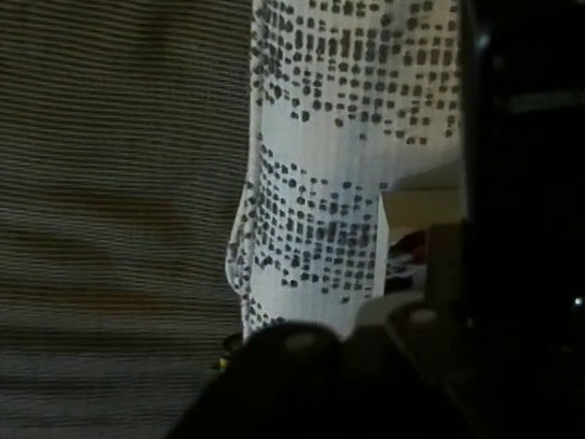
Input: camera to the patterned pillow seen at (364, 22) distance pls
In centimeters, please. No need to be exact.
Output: Roughly 40 centimeters from the viewpoint.
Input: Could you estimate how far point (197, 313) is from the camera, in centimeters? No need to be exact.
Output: 73 centimeters.
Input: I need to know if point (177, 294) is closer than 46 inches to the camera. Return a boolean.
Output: true
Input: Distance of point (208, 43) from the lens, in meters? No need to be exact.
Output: Point (208, 43) sits about 0.59 meters away.
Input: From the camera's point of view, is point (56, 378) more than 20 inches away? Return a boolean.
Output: true
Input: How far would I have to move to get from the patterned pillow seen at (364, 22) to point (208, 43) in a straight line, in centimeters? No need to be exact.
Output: About 22 centimeters.
